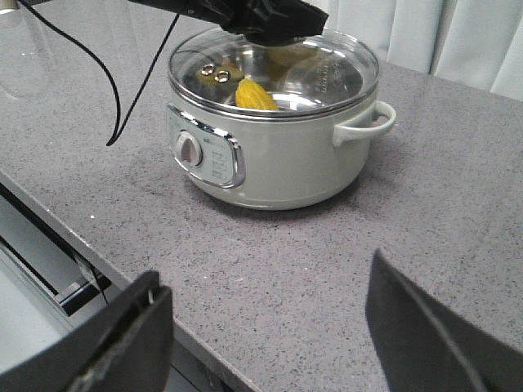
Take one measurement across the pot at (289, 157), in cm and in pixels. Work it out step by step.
True size ≈ 23.5 cm
Edge pixels: (167, 118), (395, 120)
Apparent size = √((395 − 167)² + (120 − 118)²) = 228 px
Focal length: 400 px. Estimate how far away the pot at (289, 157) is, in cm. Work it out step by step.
Depth = focal length × true size ÷ apparent size = 400 × 23.5 ÷ 228 = 41.2 cm
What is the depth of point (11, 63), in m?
0.783
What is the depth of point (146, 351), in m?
0.096
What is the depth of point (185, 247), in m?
0.431
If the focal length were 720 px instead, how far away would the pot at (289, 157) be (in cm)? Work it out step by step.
Depth = focal length × true size ÷ apparent size = 720 × 23.5 ÷ 228 = 74.2 cm
